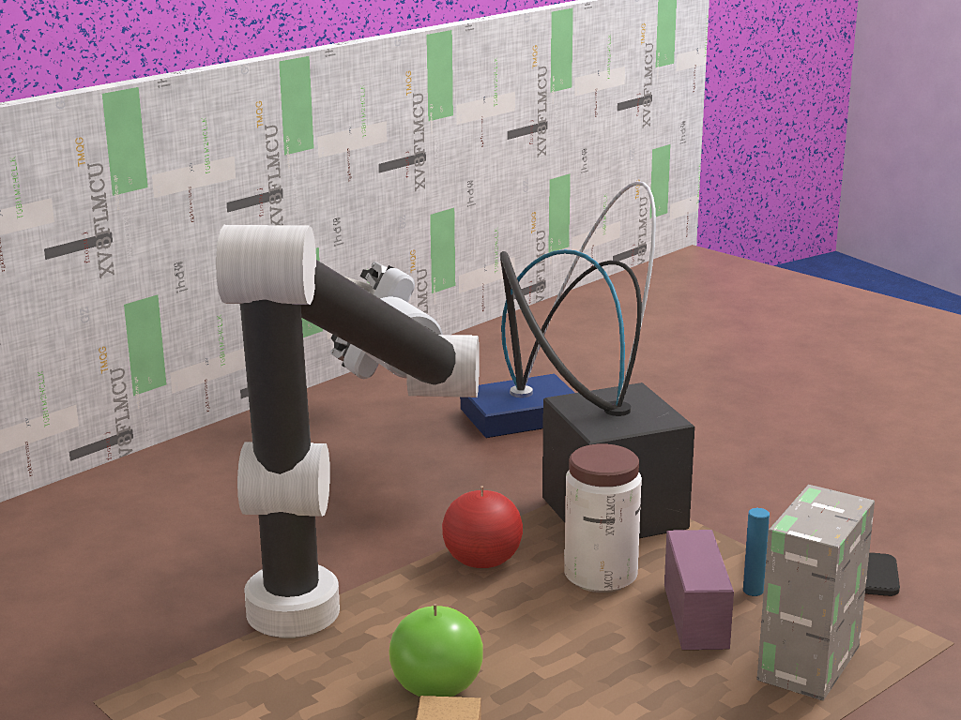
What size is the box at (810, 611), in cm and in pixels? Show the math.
Physical span: about 17.5 cm
Edge pixels: (802, 693), (824, 488)
Span in the image = sqrt((824 - 802)^2 + (693 - 488)^2) = 206 px
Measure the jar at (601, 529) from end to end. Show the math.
Physical span: about 14.0 cm
Edge pixels: (600, 592), (604, 445)
Span in the image = sqrt((604 - 600)^2 + (592 - 445)^2) = 147 px
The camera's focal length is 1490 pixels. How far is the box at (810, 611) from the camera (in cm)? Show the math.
Depth = focal length * physical span / span in the image = 1490 * 17.5 / 206 = 126.6 cm
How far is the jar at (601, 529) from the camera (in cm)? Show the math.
Depth = focal length * physical span / span in the image = 1490 * 14.0 / 147 = 141.9 cm
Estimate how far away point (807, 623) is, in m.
1.236
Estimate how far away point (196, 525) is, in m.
1.547
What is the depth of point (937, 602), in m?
1.400
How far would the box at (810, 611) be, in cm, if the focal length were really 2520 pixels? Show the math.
Depth = focal length * physical span / span in the image = 2520 * 17.5 / 206 = 214.1 cm
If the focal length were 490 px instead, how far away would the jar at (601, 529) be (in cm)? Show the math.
Depth = focal length * physical span / span in the image = 490 * 14.0 / 147 = 46.7 cm
